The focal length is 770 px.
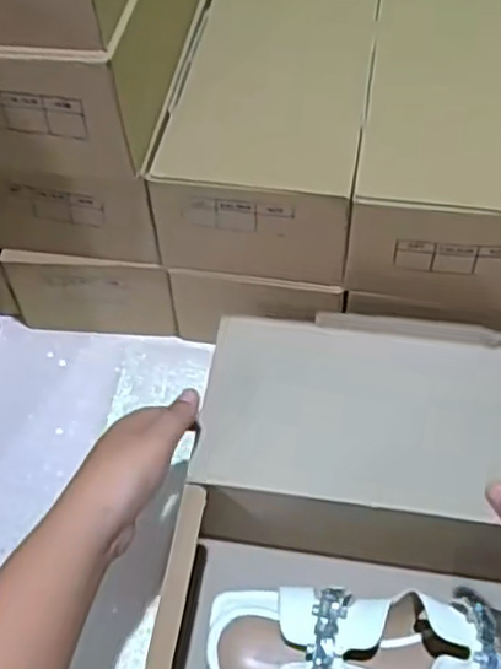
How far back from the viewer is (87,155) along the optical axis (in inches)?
20.09

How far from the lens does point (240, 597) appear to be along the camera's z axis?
0.532 metres

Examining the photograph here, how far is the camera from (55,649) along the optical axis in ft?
1.245

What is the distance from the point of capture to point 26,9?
432 millimetres

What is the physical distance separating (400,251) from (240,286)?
0.142 metres

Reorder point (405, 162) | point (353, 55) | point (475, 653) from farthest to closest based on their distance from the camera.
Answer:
point (353, 55), point (405, 162), point (475, 653)

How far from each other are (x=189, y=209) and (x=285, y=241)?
7.3 cm

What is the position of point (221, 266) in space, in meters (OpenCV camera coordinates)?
(-0.022, -0.053, 0.597)

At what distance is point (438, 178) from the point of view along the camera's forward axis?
0.521 meters

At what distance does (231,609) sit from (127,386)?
0.216 m

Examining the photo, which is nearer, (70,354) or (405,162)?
(405,162)

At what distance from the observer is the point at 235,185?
1.733 ft

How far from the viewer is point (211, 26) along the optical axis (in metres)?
0.621

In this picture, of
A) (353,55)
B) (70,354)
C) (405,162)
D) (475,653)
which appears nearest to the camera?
(475,653)

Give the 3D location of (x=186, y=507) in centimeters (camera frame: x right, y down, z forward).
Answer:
(-4.1, 10.8, 48.6)

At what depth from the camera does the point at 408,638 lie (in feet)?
1.691

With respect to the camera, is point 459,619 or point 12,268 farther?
point 12,268

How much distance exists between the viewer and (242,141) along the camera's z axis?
549 millimetres

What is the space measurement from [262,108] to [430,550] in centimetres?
33.8

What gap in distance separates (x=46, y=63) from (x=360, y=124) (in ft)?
0.731

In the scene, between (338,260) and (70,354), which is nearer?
(338,260)

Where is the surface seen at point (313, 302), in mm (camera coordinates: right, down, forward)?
(50, -25, 612)

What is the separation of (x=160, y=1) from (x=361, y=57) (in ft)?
0.515
